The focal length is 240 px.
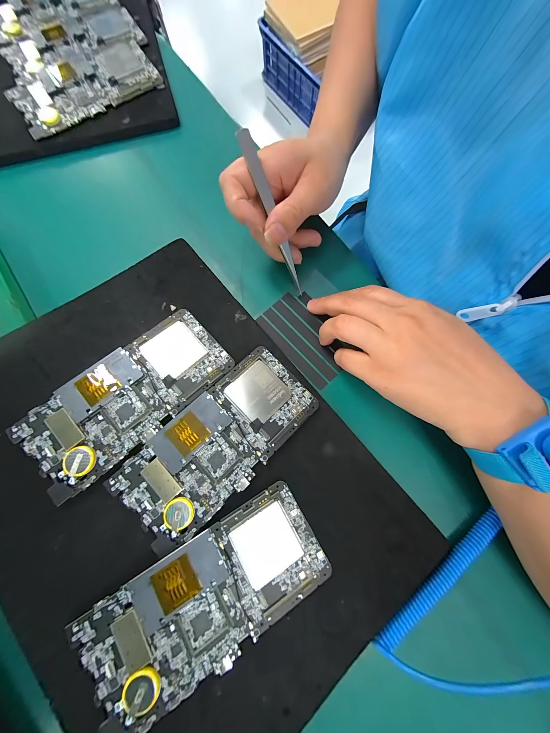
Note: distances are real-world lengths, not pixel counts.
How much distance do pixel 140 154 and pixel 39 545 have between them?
39.5 cm

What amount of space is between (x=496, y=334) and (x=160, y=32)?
124.7 centimetres

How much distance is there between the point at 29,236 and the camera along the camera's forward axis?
0.949 feet

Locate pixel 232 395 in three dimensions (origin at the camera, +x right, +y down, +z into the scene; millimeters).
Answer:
(-35, 24, 197)

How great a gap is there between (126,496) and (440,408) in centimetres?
22.2

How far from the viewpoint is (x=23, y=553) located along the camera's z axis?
0.158 metres

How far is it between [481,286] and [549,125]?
3.30 inches

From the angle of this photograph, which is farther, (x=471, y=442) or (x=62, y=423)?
(x=62, y=423)

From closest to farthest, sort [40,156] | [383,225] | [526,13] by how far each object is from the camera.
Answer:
[526,13] → [383,225] → [40,156]

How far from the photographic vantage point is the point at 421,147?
0.178 metres

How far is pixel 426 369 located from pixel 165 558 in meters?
0.211

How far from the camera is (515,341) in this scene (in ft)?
0.553

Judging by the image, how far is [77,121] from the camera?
0.260 m

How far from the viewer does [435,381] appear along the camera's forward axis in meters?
0.152

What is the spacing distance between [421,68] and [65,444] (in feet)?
1.151

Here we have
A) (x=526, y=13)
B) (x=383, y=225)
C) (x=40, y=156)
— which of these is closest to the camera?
(x=526, y=13)

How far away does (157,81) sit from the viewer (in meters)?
0.275

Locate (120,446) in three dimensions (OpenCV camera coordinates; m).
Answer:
(-0.114, 0.059, 0.178)

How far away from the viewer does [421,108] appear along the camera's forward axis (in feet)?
0.551

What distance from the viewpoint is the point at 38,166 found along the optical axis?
0.264 m

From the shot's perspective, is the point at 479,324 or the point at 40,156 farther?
the point at 40,156

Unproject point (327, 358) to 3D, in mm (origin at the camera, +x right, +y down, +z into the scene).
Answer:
(49, -7, 225)
